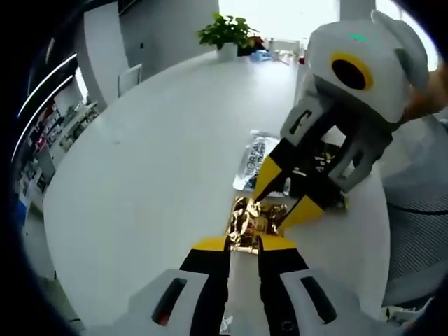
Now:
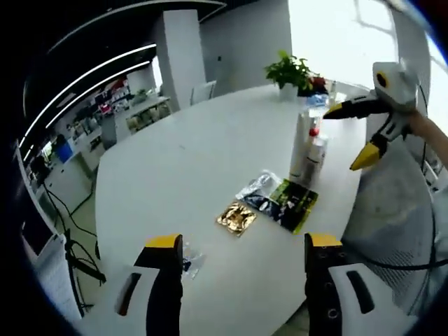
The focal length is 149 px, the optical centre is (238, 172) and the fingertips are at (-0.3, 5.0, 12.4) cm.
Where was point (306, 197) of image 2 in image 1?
[330, 154]
